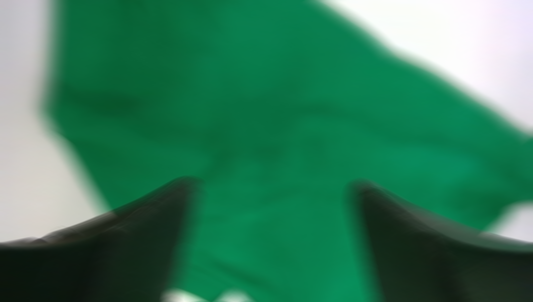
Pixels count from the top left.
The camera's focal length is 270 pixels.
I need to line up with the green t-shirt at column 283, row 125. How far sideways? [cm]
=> right by 1.2
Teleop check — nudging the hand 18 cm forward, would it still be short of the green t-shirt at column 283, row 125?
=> no
